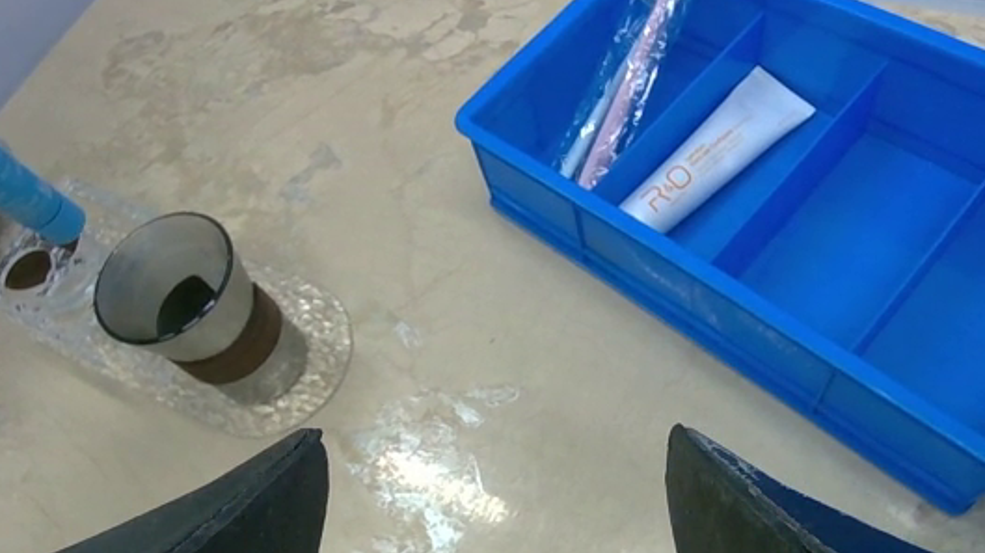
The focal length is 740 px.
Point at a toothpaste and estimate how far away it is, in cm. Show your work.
Position in the image: (760, 110)
Endpoints: (693, 134), (734, 175)
Size in pixels = sqrt((734 - 693)**2 + (175 - 134)**2) = 58 px
Real size ~ 3.6 cm
Depth = focal length * real size / size in pixels = 740 * 3.6 / 58 = 45.9 cm
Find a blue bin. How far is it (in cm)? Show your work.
Position in the image: (885, 270)
Endpoints: (717, 352), (932, 33)
Size in pixels = sqrt((932 - 717)**2 + (352 - 33)**2) = 385 px
Real size ~ 20.6 cm
Depth = focal length * real size / size in pixels = 740 * 20.6 / 385 = 39.6 cm
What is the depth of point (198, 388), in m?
0.490
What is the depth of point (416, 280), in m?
0.494
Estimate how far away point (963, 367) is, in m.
0.395
